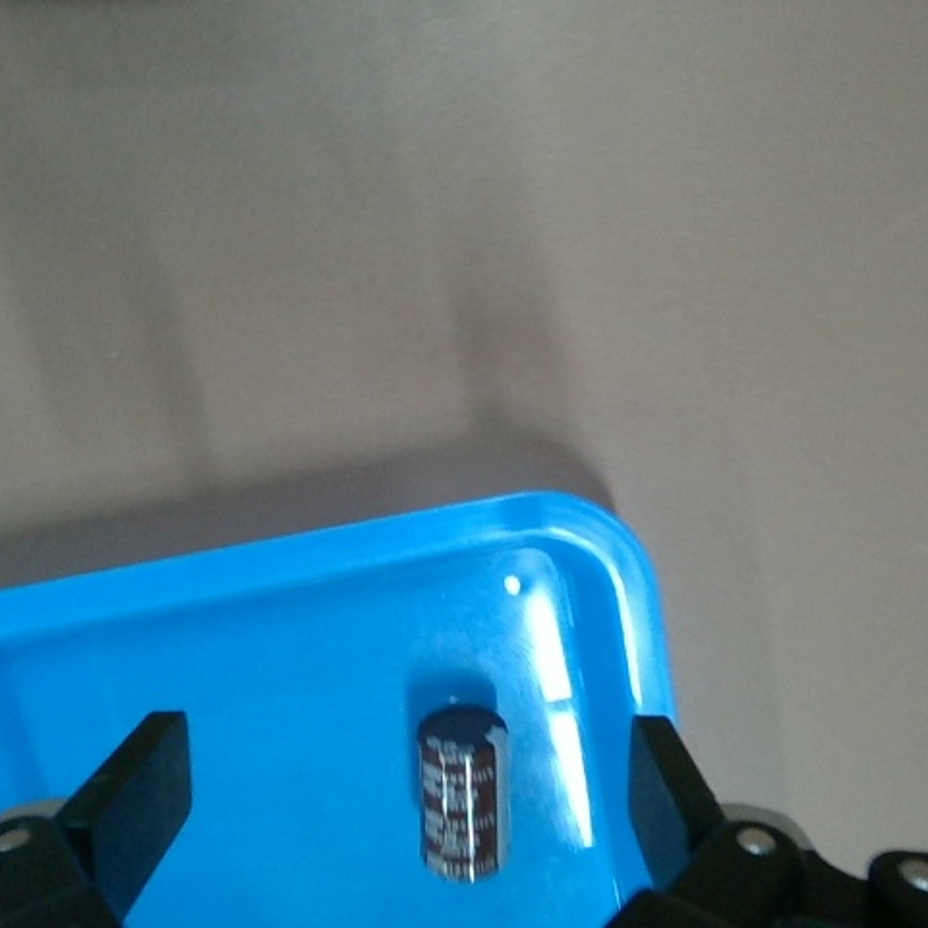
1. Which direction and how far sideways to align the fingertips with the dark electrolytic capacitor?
Right: 1.3 cm.
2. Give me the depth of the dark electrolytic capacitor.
About 23.2 cm.
